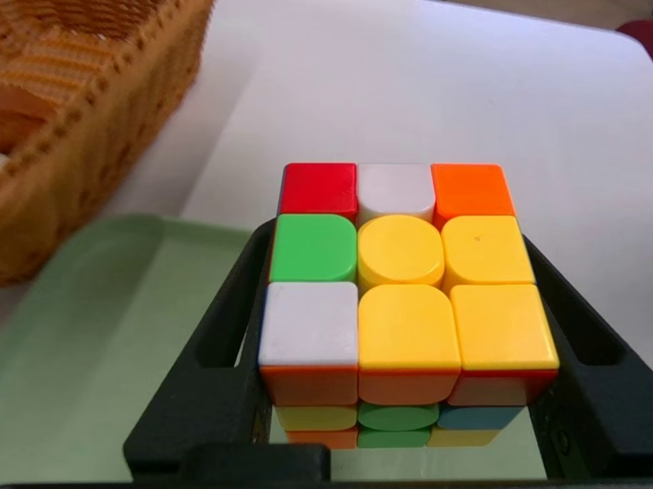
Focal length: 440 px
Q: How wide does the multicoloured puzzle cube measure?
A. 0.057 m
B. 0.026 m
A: A. 0.057 m
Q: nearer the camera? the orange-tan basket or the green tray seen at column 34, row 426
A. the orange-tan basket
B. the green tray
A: B. the green tray
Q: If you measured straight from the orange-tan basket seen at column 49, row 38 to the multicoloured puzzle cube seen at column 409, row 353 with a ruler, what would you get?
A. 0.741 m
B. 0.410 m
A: B. 0.410 m
